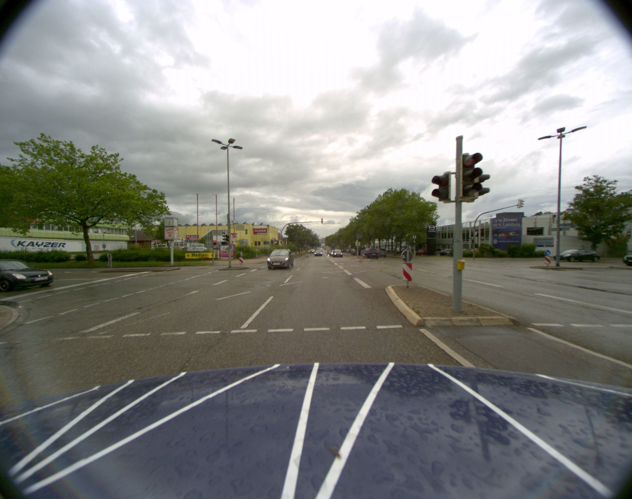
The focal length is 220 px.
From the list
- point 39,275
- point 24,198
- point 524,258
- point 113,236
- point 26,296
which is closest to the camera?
point 26,296

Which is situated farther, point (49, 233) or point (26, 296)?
point (49, 233)

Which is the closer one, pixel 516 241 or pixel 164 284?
pixel 164 284

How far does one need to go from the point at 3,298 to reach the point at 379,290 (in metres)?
16.1

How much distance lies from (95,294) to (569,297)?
1843 centimetres

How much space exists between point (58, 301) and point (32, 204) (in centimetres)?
1672

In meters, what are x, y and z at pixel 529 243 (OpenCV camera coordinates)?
(29.65, -1.14, 30.99)

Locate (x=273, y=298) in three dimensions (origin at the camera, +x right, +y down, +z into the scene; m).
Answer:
(-1.54, 1.63, 7.83)

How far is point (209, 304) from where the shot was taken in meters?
7.22

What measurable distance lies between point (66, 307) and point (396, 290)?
11.6 metres

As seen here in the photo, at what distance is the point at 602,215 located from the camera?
29129 millimetres

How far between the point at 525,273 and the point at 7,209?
132 feet

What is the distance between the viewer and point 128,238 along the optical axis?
6568 cm

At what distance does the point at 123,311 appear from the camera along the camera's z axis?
6.85 m

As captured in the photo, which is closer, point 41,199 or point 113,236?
point 41,199

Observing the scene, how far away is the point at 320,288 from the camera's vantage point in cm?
933

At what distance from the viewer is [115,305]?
25.4 ft

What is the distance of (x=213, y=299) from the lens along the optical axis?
25.9ft

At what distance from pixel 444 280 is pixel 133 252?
111ft

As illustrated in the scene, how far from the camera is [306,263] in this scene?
24652 millimetres

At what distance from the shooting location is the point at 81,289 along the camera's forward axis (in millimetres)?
11217

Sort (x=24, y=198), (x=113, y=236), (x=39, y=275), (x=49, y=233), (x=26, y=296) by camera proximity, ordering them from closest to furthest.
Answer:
1. (x=26, y=296)
2. (x=39, y=275)
3. (x=24, y=198)
4. (x=49, y=233)
5. (x=113, y=236)

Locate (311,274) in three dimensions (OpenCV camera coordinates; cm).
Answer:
(-38, 149, 1478)
